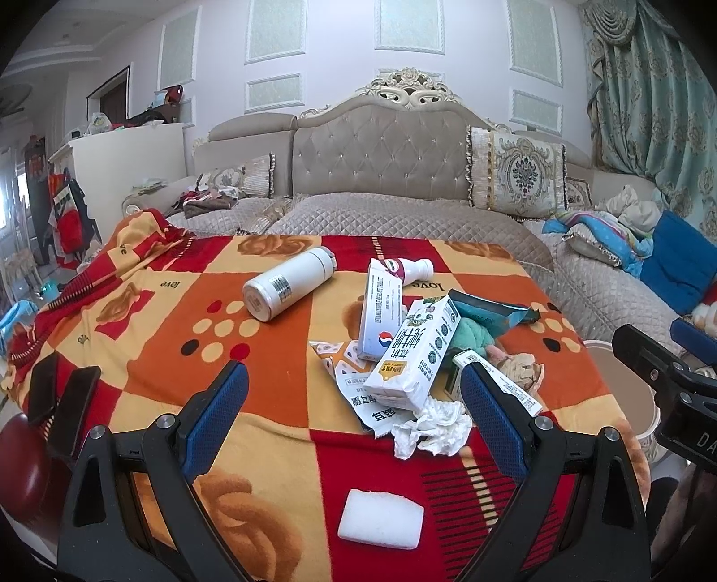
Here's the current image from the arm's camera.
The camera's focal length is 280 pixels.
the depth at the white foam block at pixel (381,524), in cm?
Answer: 14.2 cm.
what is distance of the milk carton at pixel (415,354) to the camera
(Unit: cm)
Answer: 23.0 cm.
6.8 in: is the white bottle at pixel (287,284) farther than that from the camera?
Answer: Yes.
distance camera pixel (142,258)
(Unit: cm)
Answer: 55.8 cm.
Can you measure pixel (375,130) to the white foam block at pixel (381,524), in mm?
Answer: 1742 mm.
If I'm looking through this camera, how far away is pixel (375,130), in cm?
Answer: 145.3 cm.
